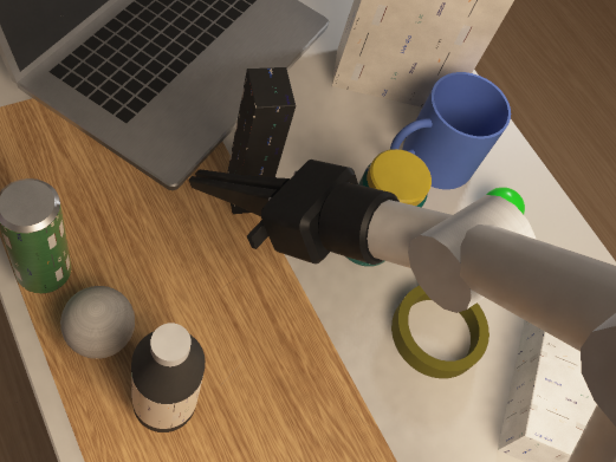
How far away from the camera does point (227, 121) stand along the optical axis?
2.791 feet

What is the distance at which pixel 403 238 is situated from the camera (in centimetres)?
51.3

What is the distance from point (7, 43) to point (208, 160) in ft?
0.81

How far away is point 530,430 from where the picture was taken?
692mm

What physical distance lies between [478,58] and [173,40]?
361 mm

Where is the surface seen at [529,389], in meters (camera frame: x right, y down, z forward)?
(0.212, 0.152, 0.724)

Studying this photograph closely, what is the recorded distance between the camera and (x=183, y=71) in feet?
2.86

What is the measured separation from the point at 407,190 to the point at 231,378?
24.6cm

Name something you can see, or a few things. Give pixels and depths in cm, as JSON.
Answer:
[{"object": "box", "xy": [422, 13], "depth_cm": 80.3}, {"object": "mug", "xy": [467, 115], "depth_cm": 88.7}, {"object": "can", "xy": [34, 234], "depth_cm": 61.8}]

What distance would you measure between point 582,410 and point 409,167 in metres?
0.28

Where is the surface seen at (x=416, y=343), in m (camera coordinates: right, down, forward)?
(0.113, 0.116, 0.780)

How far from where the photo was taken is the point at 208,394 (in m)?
0.71

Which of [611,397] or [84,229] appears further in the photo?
[84,229]

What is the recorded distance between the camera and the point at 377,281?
0.81 m

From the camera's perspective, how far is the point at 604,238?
1.76m

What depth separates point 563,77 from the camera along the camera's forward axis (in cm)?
199.6
